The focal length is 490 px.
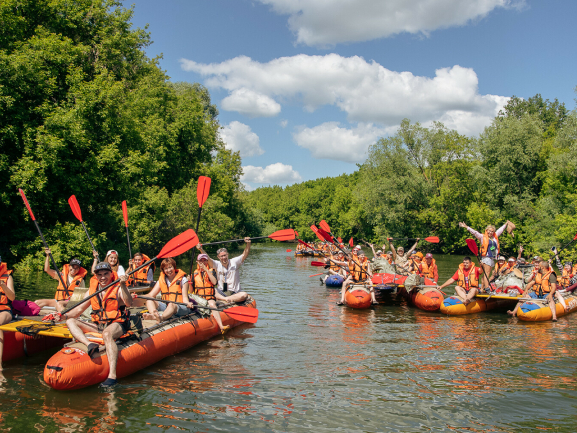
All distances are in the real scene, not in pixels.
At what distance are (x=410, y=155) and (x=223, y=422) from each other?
37.0 metres

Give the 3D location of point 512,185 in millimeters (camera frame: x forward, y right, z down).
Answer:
(34776, 15792, -2205)

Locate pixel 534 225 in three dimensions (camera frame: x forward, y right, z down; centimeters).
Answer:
(3109, 1544, 53)

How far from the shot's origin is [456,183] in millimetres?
39262

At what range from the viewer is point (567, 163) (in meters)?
27.9

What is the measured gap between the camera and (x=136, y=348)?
23.8 feet

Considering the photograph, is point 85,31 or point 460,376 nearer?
point 460,376

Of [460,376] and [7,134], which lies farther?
[7,134]

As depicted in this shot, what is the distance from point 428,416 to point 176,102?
33.0 meters

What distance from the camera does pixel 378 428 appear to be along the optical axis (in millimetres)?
5748

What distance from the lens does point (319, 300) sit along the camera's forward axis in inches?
616

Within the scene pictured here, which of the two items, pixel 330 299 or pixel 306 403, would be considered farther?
pixel 330 299

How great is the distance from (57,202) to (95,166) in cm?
203

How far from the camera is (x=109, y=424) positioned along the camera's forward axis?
5579 millimetres

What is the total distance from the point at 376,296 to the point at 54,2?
1755cm

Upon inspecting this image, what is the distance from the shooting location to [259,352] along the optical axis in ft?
29.3

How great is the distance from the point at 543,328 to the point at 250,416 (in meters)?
8.43

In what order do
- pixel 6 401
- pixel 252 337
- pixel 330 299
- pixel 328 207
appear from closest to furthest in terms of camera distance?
pixel 6 401 < pixel 252 337 < pixel 330 299 < pixel 328 207

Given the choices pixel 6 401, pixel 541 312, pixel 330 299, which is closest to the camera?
pixel 6 401

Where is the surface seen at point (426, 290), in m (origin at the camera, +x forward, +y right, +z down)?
(13.61, 3.79, 2.04)

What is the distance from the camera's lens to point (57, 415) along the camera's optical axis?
5722 millimetres

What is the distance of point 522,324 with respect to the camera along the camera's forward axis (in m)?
12.0

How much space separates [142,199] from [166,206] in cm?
206
